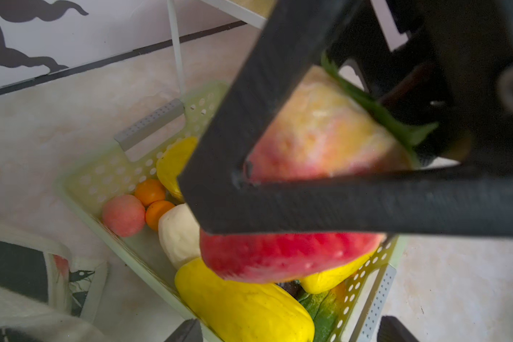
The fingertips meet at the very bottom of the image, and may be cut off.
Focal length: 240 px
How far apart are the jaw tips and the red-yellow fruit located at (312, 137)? around 7.4 cm
